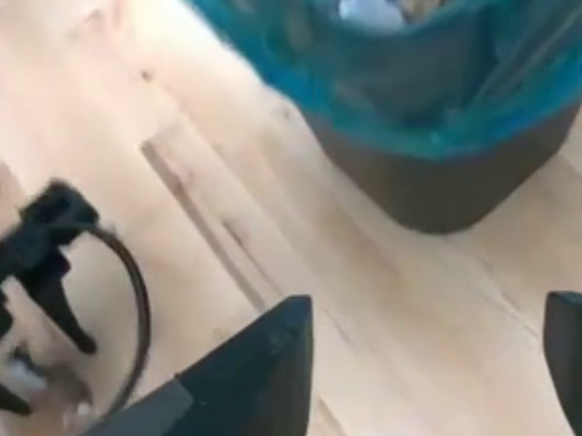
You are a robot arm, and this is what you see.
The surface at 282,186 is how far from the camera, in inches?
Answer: 18.2 in
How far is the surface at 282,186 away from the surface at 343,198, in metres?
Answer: 0.047 m
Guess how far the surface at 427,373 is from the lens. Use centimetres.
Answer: 37.9 cm
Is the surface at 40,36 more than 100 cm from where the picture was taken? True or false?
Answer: false
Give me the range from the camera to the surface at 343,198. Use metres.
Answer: 0.447 m
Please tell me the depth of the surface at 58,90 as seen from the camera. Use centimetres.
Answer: 55.9 cm
